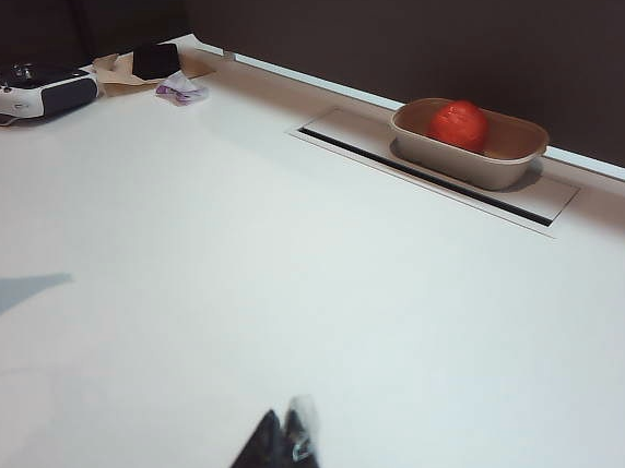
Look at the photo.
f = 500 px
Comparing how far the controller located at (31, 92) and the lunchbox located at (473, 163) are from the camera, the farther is the controller.
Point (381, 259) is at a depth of 49 centimeters.
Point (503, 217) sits 54 centimeters from the camera.
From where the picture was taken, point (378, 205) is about 57 centimeters away.
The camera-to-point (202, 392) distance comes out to 38 centimeters.
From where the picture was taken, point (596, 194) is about 56 centimeters away.
